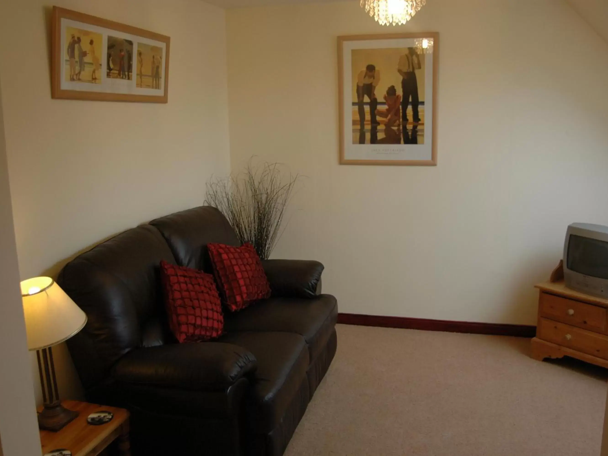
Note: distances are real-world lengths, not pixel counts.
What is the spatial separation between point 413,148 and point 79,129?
7.68 feet

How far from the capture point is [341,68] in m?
4.20

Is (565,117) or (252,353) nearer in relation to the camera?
(252,353)

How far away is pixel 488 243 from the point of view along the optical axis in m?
4.15

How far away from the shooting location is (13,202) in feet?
7.94

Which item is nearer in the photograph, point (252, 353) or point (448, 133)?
point (252, 353)

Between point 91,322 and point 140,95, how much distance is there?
142 centimetres

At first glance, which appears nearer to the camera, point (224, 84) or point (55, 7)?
point (55, 7)

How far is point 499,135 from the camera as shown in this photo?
400 centimetres

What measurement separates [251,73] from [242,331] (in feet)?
7.25

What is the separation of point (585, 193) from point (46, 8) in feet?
11.4

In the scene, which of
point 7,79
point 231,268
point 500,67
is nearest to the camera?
point 7,79

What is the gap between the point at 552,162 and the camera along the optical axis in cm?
395

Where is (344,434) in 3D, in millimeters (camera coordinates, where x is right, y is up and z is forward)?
(215, -1082, 2977)

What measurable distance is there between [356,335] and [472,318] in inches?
34.6

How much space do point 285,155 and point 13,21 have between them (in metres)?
2.34

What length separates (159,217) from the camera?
11.7 feet

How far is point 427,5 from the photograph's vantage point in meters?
3.98

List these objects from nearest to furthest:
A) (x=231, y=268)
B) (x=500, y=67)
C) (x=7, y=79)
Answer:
(x=7, y=79), (x=231, y=268), (x=500, y=67)

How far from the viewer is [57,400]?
238 cm

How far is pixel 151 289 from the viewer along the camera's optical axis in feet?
9.50

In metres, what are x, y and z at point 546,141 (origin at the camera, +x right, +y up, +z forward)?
(1.68, 0.60, 3.94)

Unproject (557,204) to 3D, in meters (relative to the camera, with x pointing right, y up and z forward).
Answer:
(1.78, 0.17, 3.99)
